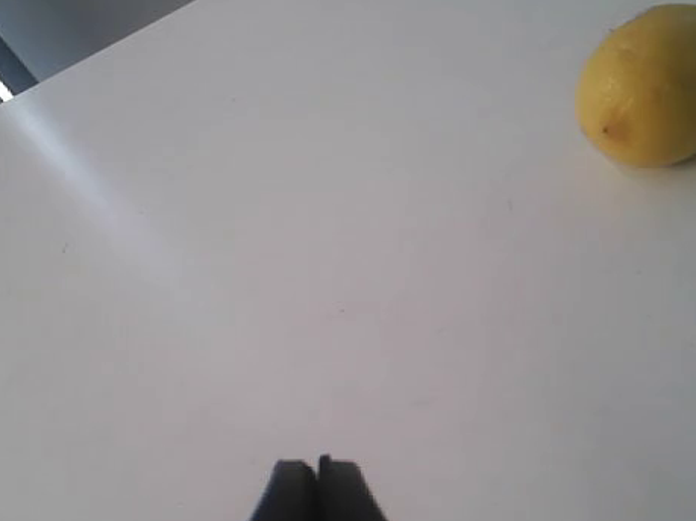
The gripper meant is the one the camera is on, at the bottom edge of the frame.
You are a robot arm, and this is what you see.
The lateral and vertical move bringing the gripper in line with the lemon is 0.124 metres to the right and 0.055 metres up.
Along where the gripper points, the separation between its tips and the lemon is 0.178 metres.
